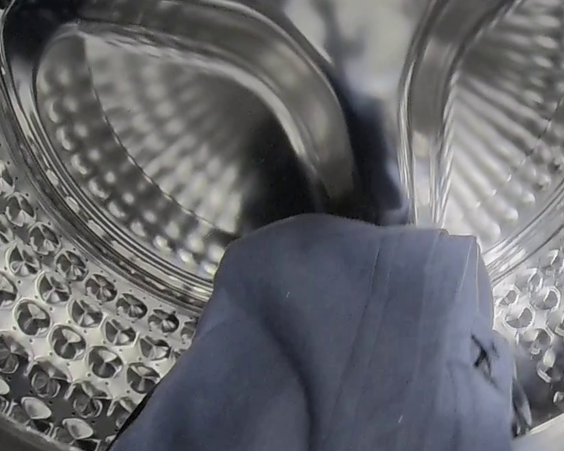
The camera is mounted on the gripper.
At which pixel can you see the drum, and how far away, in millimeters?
x=181, y=125, 261 mm
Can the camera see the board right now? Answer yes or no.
no
